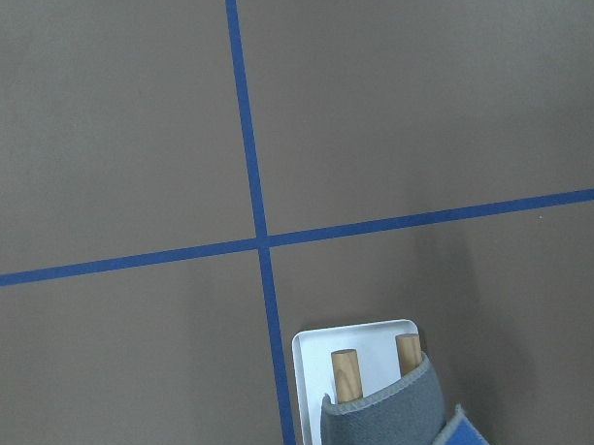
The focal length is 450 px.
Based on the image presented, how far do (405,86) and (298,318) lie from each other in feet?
0.755

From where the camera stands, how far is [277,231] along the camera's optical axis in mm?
400

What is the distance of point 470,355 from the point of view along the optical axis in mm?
383

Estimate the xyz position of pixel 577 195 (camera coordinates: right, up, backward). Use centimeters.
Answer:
(24.6, 2.4, -39.7)

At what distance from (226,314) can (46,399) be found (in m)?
0.173

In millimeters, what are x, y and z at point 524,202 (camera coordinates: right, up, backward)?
(200, 18, -397)

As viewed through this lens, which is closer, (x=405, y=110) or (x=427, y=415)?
(x=427, y=415)

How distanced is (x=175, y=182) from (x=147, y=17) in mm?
163

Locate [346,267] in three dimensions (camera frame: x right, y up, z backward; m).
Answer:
(0.043, -0.039, -0.395)

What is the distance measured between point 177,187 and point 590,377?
0.392 metres

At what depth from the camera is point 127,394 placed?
15.23 inches

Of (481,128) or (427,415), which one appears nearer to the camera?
(427,415)

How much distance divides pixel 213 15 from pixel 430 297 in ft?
1.071

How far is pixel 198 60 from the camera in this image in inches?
16.60

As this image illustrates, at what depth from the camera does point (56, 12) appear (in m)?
0.432

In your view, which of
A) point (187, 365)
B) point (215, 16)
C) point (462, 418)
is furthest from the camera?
point (215, 16)

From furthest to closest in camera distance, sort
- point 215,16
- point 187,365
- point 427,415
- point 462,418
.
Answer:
1. point 215,16
2. point 187,365
3. point 462,418
4. point 427,415

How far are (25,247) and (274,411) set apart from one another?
0.265m

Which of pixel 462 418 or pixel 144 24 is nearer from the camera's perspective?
pixel 462 418

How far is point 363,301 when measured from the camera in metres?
0.391

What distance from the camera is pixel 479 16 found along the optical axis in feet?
1.376

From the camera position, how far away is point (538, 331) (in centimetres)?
38.4

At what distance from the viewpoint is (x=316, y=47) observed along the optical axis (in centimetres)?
42.0
